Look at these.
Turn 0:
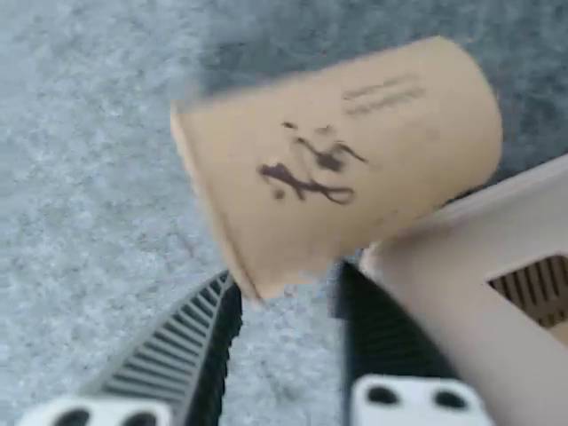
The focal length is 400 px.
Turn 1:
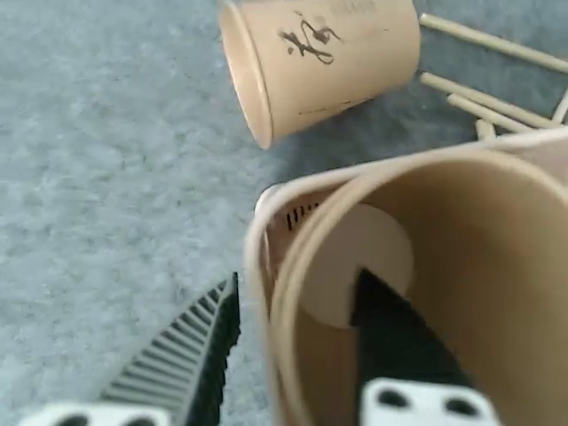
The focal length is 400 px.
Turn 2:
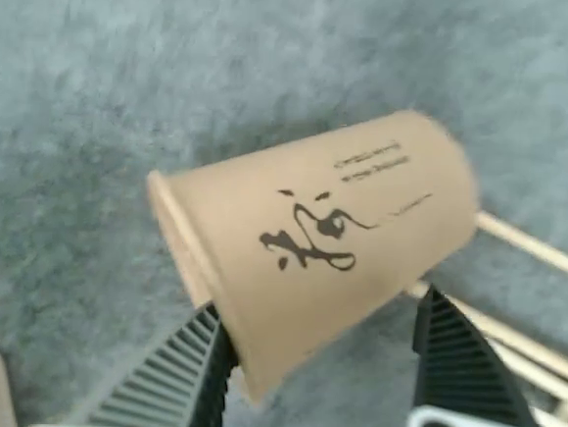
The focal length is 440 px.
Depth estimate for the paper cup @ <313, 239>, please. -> It's 4.6 inches away.
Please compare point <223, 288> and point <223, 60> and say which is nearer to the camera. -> Point <223, 288>, by the look of it.
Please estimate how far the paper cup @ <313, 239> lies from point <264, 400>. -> ~3.7 inches
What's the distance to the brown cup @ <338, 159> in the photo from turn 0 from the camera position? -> It's about 4.2 inches away.
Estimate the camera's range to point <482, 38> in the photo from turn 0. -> Roughly 6.0 inches from the viewpoint.
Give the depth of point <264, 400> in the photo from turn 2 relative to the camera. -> Maybe 7.0 inches.
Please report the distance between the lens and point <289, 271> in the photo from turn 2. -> Maybe 4.4 inches.
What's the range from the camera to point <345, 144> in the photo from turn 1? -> Approximately 9.4 inches.
